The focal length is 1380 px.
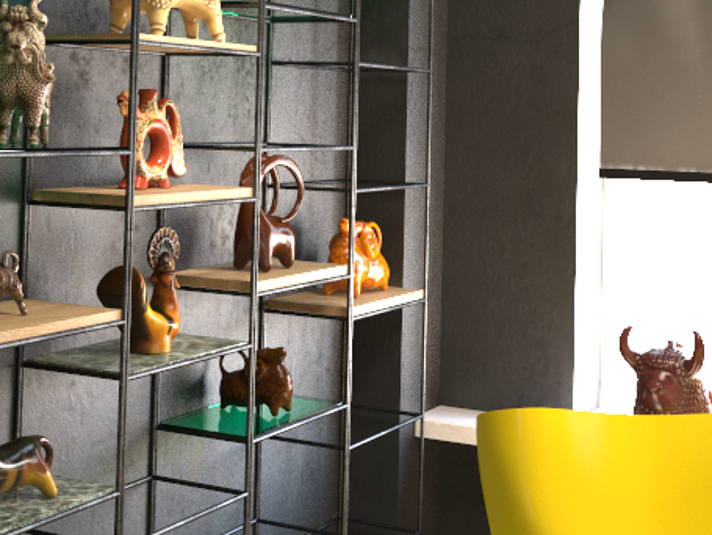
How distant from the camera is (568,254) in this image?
4.27 metres

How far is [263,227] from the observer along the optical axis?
135 inches

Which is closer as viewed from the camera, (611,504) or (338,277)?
(611,504)

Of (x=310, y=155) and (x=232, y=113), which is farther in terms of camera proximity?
(x=310, y=155)

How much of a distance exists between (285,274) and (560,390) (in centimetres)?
125

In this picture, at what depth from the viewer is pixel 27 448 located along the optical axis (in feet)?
8.84

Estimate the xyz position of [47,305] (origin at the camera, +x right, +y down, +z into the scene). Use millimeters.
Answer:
(-619, 76, 2811)

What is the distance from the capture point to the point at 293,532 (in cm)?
408

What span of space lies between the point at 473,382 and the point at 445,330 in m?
0.18

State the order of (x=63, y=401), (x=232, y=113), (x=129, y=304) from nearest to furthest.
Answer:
(x=129, y=304) → (x=63, y=401) → (x=232, y=113)

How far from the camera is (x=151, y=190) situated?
118 inches

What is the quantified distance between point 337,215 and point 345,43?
52cm

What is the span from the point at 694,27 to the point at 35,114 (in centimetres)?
221

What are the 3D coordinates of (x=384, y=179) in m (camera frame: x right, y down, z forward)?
(0.09, -0.27, 4.20)

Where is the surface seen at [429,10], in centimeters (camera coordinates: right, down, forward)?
(23, -79, 424)

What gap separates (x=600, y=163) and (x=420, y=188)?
614 mm

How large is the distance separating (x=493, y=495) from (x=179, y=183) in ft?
3.35

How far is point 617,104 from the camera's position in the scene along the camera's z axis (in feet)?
13.6

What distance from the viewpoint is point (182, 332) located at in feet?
11.4

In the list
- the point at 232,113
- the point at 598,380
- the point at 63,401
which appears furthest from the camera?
the point at 598,380

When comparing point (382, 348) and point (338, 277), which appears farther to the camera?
point (382, 348)

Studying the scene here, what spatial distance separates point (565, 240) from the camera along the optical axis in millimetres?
4272

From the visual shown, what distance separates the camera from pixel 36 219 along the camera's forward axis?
2.93 metres
